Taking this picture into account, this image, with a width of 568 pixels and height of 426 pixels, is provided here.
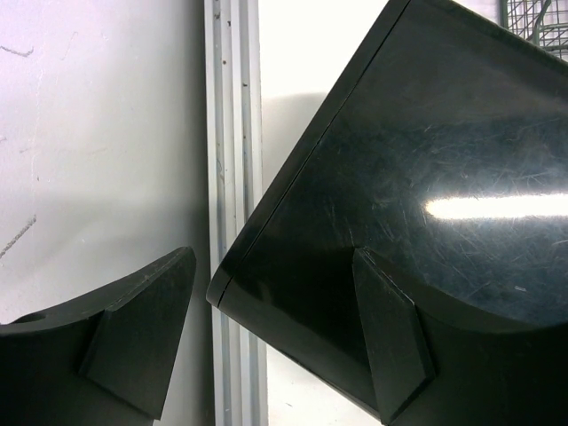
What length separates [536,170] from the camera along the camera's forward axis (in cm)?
14.0

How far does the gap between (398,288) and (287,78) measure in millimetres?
298

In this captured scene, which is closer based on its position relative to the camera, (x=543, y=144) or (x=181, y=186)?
(x=543, y=144)

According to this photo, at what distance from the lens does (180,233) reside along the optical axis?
0.402m

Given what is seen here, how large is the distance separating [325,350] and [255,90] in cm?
28.2

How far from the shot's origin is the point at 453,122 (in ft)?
0.473

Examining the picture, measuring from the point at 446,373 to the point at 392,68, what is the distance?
12.5 cm

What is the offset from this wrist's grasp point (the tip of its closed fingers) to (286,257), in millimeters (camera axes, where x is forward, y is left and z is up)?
(5, -6, -1)

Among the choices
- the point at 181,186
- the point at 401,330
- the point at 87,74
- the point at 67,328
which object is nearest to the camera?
the point at 67,328

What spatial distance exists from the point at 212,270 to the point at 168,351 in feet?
0.893

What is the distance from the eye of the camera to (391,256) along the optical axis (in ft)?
0.486

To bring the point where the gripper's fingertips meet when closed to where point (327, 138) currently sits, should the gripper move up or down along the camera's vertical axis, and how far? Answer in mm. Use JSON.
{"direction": "up", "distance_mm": 51}

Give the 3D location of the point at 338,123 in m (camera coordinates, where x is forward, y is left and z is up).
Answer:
(0.149, -0.022, 0.041)

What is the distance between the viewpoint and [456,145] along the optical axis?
0.474 ft

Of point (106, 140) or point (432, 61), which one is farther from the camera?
point (106, 140)

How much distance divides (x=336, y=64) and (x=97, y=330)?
1.084 feet

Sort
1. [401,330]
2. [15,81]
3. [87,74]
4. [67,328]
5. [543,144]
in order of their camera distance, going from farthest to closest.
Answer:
[87,74]
[15,81]
[543,144]
[401,330]
[67,328]

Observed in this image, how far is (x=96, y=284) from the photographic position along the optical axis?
27.8 cm

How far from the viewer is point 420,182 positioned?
5.76 inches

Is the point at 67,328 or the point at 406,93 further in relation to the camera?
the point at 406,93

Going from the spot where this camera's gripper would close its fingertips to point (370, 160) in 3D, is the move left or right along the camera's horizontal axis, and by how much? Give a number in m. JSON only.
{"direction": "right", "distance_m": 0.042}

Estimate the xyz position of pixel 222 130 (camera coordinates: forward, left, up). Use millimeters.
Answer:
(389, 72, 98)

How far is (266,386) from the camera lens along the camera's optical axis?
0.349m

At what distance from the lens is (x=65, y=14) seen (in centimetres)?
25.0

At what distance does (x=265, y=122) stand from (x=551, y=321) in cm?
28.3

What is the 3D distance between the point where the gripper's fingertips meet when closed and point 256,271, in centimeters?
1.3

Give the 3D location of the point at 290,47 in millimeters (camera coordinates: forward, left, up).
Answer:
(346, -4, 171)
